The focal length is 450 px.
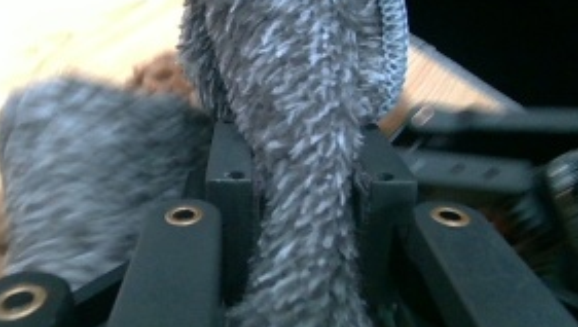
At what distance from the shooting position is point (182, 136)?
0.421 feet

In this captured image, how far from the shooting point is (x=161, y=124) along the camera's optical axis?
0.128 metres

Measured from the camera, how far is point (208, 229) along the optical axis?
7.3 centimetres

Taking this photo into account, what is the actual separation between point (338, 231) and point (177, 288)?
38 millimetres

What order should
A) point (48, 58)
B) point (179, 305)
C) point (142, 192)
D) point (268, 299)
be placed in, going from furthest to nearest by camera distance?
point (48, 58) → point (142, 192) → point (268, 299) → point (179, 305)

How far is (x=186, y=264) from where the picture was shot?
6.4 cm

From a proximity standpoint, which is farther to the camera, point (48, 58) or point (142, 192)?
point (48, 58)

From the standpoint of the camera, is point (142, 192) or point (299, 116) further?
point (142, 192)

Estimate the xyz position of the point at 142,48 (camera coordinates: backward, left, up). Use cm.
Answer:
(-30.9, 10.4, 8.1)

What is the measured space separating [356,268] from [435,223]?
1.9cm

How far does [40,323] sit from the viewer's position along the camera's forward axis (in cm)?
5.4

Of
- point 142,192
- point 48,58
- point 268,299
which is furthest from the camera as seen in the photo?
point 48,58

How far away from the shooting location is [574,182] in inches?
5.46

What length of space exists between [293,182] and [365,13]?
0.046 m

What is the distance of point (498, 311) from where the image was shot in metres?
0.057

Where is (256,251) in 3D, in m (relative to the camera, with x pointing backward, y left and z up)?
(-0.089, 0.007, -0.018)

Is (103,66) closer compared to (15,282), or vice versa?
(15,282)

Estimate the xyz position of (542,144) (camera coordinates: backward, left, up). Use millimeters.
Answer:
(-162, -89, 7)

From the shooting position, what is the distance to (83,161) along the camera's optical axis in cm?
11.7

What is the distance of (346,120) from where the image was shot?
95 millimetres

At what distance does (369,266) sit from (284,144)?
0.029 meters
